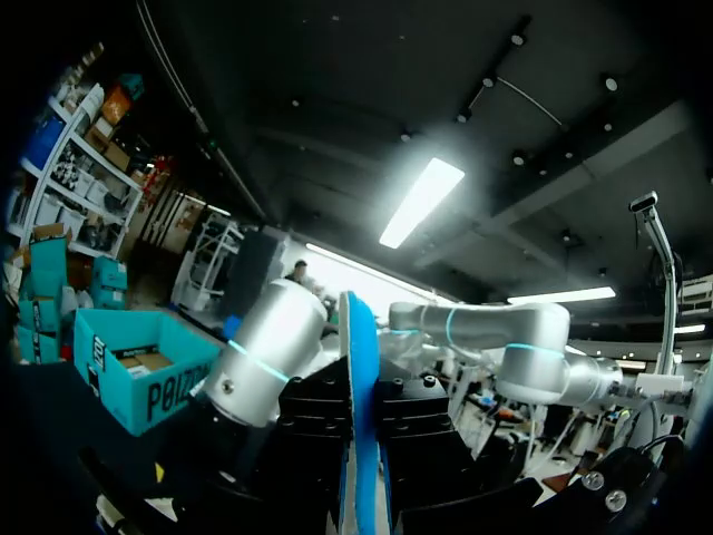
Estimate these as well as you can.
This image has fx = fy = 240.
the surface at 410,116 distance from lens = 5.6 feet
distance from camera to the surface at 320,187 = 11.2 feet
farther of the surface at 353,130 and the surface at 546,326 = The surface at 353,130
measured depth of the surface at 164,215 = 9.6 feet
